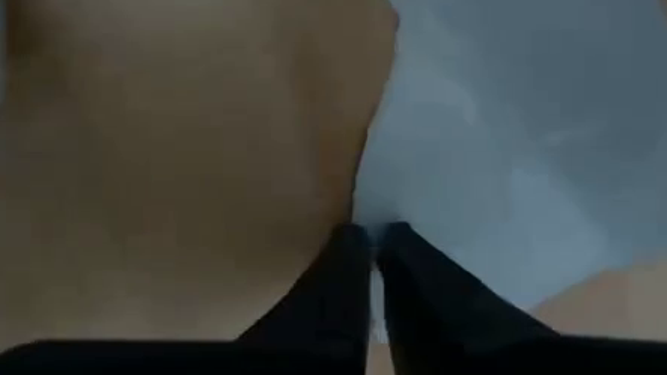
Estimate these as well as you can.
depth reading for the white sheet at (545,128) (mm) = 111
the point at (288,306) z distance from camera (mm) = 68
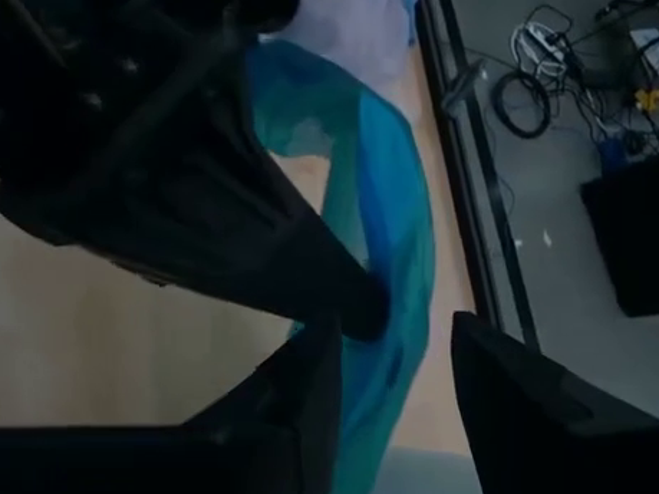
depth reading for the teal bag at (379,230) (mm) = 136
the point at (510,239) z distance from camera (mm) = 1776
